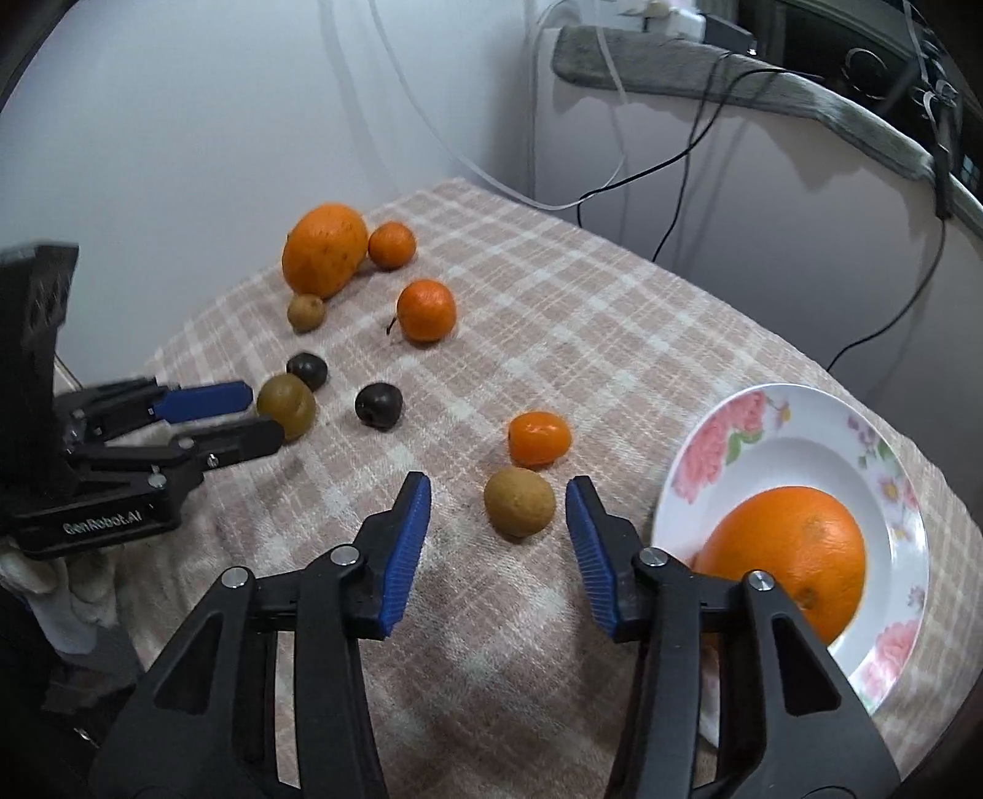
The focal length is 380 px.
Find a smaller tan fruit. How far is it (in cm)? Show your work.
Position in the image: (520, 503)
Opposite edges: (508, 467), (530, 535)
Size in pixels = sqrt((530 - 508)**2 + (535 - 467)**2) = 71 px
Actual size ~ 2.8 cm
Distance from the camera = focal length * actual size / size in pixels = 380 * 2.8 / 71 = 15.0 cm
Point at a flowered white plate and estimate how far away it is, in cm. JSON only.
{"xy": [779, 434], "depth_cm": 14.9}
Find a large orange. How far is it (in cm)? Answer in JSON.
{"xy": [325, 247], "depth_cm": 22.2}
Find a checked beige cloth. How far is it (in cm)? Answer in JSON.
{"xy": [496, 689], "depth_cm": 10.9}
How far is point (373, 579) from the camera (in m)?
0.070
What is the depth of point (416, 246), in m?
0.299
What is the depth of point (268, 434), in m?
0.145
